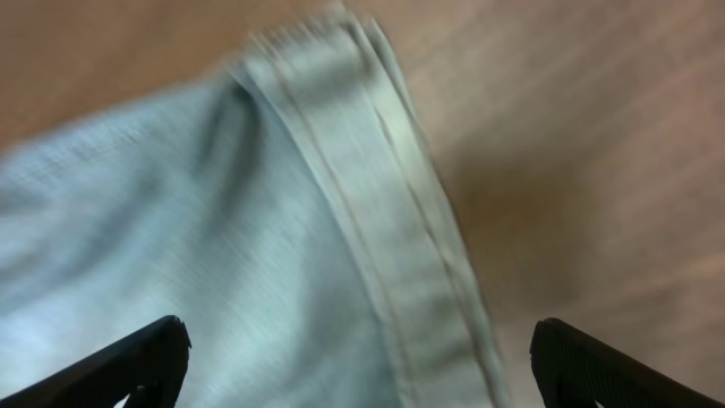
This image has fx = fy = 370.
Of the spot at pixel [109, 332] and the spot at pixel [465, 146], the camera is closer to the spot at pixel [465, 146].
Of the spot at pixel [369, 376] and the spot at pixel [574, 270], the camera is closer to the spot at pixel [574, 270].
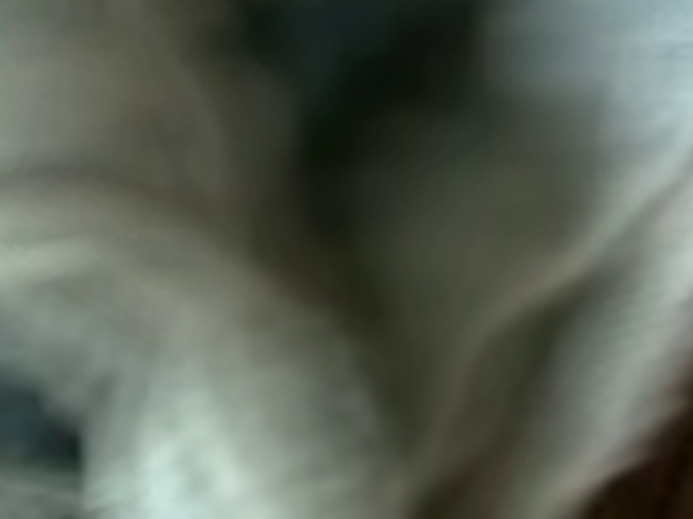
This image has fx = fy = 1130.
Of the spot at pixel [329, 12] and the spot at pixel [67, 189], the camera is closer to the spot at pixel [67, 189].
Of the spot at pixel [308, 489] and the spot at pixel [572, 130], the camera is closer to the spot at pixel [308, 489].
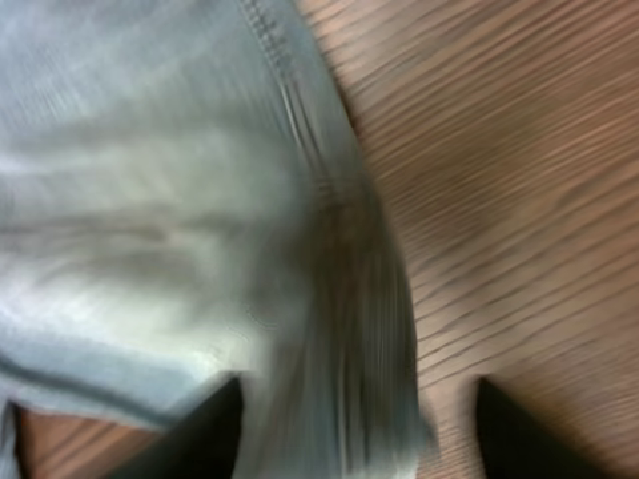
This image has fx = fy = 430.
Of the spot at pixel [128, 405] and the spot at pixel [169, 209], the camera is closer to the spot at pixel [169, 209].
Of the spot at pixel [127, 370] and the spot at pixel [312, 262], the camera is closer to the spot at pixel [312, 262].
